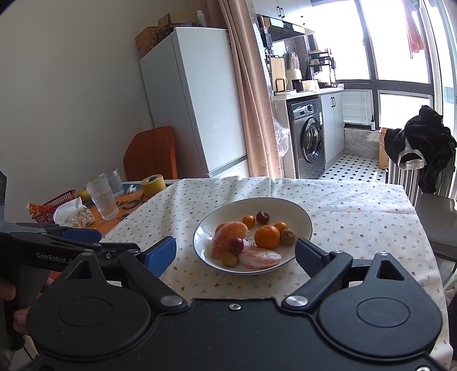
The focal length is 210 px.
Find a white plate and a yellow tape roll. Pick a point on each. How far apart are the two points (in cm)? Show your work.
White plate: pixel (297, 211), depth ≈ 38.0 cm
Yellow tape roll: pixel (153, 184), depth ≈ 65.3 cm
Difference across the image ≈ 38.0 cm
Depth difference = 65.3 − 38.0 = 27.3 cm
Distance = √(difference across the image² + depth difference²) = √(38.0² + 27.3²) = 46.8 cm
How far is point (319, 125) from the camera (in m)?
1.942
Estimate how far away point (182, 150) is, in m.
1.250
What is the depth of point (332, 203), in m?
0.432
